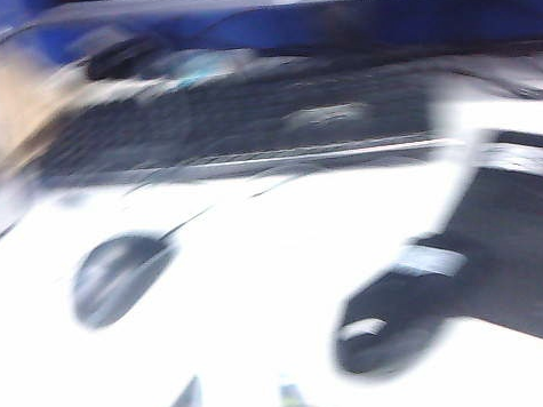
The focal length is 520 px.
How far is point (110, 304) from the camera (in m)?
0.395
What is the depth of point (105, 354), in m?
0.382
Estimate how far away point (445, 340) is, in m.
0.332
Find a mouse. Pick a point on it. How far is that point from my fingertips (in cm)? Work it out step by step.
Where the fingertips would meet: at (238, 376), depth ≈ 9.6 cm
Mouse: at (124, 266), depth ≈ 41.0 cm
Forward = object depth − fingertip depth = 41.0 − 9.6 = 31.4 cm
Right of the fingertips ≈ -11.9 cm
Down from the fingertips ≈ 3.6 cm
Distance = √(forward² + right² + down²) = √(31.4² + (-11.9)² + 3.6²) = 33.8 cm
